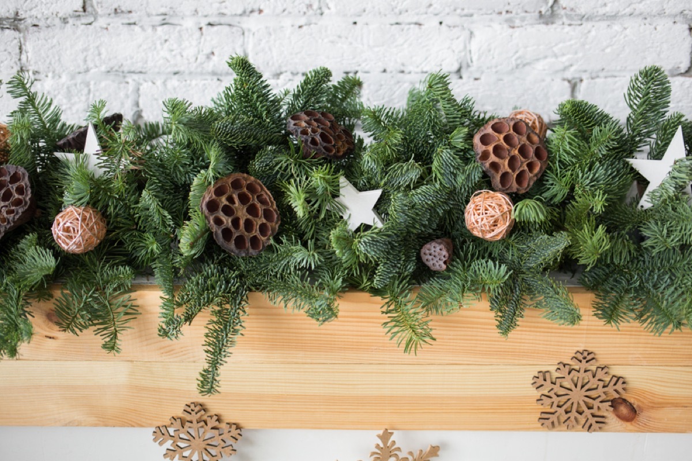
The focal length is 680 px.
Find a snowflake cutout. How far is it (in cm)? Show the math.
Location: (577, 393)
Opposite edges: (543, 405), (622, 377)
Size in pixels = √((622 - 543)² + (405 - 377)²) = 84 px
Physical size ≈ 9.8 cm
Depth = focal length × physical size / size in pixels = 680 × 9.8 / 84 = 79.3 cm
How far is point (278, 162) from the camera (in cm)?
71.0
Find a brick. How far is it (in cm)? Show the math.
Location: (131, 49)
Opposite edges: (27, 49), (243, 47)
Size in pixels = √((243 - 27)² + (49 - 47)²) = 216 px
Physical size ≈ 29.3 cm
Depth = focal length × physical size / size in pixels = 680 × 29.3 / 216 = 92.2 cm
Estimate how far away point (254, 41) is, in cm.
92.2
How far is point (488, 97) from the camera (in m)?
0.927
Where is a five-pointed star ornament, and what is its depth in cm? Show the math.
Location: (358, 205)
Opposite edges: (339, 179), (374, 225)
Size in pixels = √((374 - 339)² + (225 - 179)²) = 58 px
Physical size ≈ 6.1 cm
Depth = focal length × physical size / size in pixels = 680 × 6.1 / 58 = 71.5 cm
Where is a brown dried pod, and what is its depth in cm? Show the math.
Location: (241, 214)
Opposite edges: (221, 177), (259, 252)
Size in pixels = √((259 - 221)² + (252 - 177)²) = 84 px
Physical size ≈ 8.2 cm
Depth = focal length × physical size / size in pixels = 680 × 8.2 / 84 = 66.4 cm
